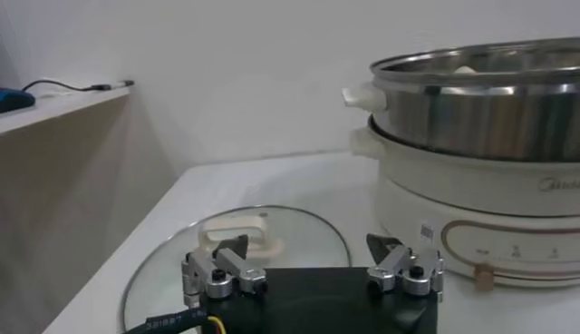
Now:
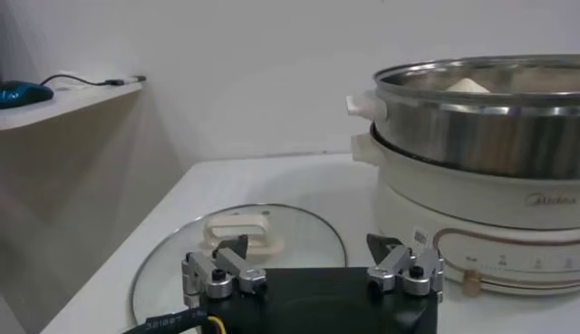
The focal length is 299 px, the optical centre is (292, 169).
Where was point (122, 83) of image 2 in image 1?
[109, 87]
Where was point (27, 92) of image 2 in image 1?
[6, 98]
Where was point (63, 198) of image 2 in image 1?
[53, 210]
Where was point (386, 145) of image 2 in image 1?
[386, 136]
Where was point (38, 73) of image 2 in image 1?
[19, 79]
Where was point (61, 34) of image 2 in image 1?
[43, 40]
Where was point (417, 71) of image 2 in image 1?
[414, 61]
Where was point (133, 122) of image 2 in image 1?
[123, 128]
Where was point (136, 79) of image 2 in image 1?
[123, 83]
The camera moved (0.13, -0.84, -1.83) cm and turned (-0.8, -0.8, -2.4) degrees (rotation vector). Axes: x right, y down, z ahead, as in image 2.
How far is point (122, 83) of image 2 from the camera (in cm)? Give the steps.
Same point in image 1: (109, 87)
Lens distortion: small
With the camera's turn undone = (109, 87) rotated by (0.8, 0.8, 2.4) degrees = (118, 76)
Shift in y = 76 - 83 = -7 px, too small to triangulate
Estimated depth ≈ 64.1 cm
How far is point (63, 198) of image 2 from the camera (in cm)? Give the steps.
Same point in image 1: (53, 210)
Lens distortion: small
With the camera's turn undone = (53, 210) rotated by (0.8, 0.8, 2.4) degrees = (59, 196)
Shift in x = 59 - 63 = -4 px, too small to triangulate
Estimated depth ≈ 81.7 cm
